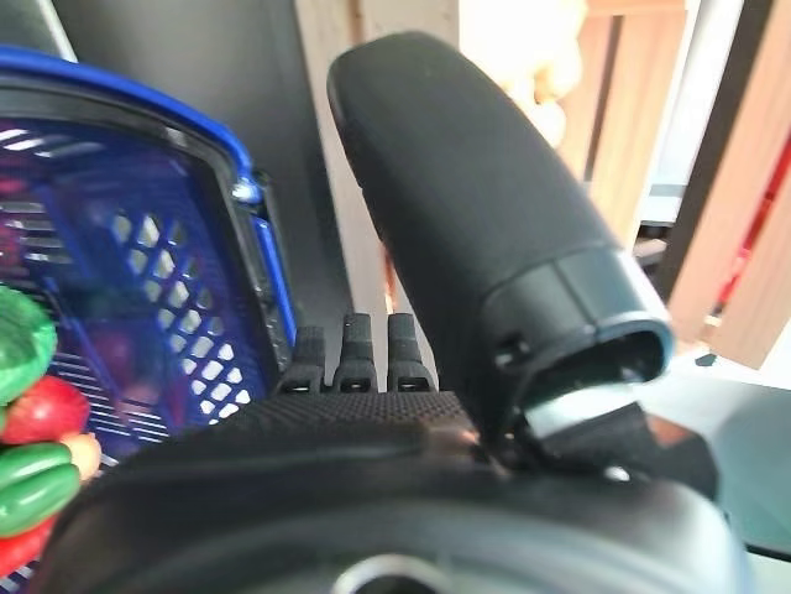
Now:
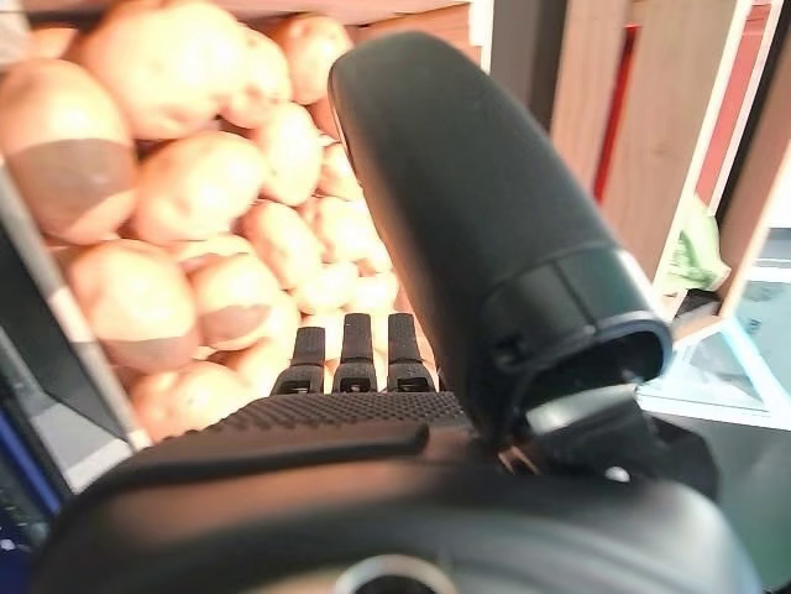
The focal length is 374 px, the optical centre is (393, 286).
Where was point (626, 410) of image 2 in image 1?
on the gripper
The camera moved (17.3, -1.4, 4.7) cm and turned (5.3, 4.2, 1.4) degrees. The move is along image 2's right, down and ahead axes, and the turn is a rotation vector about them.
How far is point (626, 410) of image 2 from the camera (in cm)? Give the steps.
In image 1: it moves with the camera, so can't triangulate
Estimated depth ~ 5.8 cm
